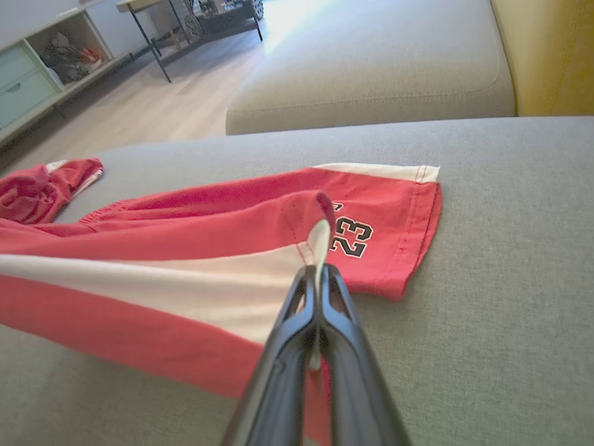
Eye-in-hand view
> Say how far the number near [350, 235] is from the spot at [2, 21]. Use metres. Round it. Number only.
2.90
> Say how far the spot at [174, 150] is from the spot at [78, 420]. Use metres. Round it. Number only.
0.38
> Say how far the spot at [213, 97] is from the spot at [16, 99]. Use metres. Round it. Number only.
1.17
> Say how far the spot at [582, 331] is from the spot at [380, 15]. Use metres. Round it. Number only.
0.83
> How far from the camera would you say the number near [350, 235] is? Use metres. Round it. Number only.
0.25
